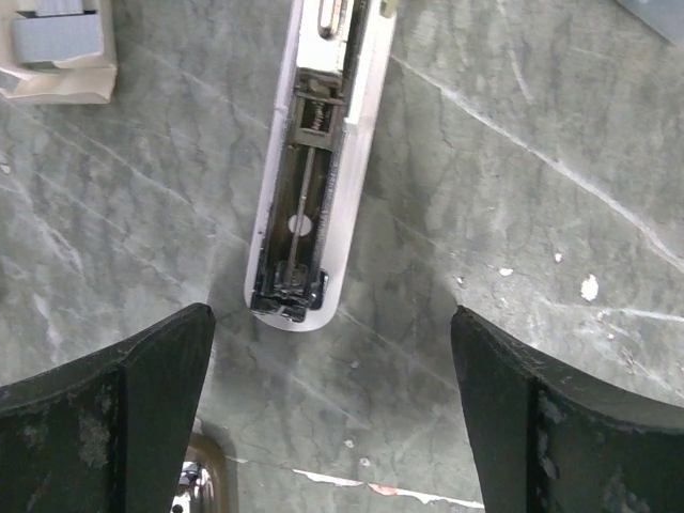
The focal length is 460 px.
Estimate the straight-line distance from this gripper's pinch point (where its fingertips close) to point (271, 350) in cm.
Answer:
2.5

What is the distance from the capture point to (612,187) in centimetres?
14.6

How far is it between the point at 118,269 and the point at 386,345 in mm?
93

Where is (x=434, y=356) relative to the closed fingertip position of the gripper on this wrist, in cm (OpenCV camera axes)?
(3.5, 1.5, 0.6)

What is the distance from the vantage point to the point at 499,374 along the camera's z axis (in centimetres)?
9.9

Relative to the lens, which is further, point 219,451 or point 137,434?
point 219,451

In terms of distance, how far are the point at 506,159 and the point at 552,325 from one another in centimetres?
5.7

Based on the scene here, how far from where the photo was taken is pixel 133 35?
143 millimetres

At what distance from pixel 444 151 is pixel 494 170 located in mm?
17

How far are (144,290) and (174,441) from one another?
57 millimetres

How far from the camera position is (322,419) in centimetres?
15.9

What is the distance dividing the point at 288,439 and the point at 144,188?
97 mm

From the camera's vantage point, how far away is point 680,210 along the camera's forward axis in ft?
0.480

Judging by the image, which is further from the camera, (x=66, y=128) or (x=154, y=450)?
(x=66, y=128)

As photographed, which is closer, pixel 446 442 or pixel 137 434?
pixel 137 434

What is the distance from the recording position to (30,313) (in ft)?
0.512

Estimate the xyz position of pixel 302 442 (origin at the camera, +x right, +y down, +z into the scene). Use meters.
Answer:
(-0.013, 0.065, 0.160)

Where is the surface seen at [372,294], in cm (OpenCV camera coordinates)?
(1.0, 1.3, 15.2)

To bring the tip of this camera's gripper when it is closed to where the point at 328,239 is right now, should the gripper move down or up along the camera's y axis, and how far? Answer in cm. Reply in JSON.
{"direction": "up", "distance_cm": 2.3}

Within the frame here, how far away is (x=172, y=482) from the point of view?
0.115m

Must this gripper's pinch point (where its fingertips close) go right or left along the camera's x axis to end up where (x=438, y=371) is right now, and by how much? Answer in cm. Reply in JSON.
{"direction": "right", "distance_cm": 3.6}

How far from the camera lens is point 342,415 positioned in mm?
158

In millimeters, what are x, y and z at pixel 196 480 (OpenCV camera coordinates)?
(-48, 74, 152)

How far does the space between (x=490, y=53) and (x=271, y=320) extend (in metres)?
0.109

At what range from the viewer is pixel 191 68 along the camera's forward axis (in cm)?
14.4
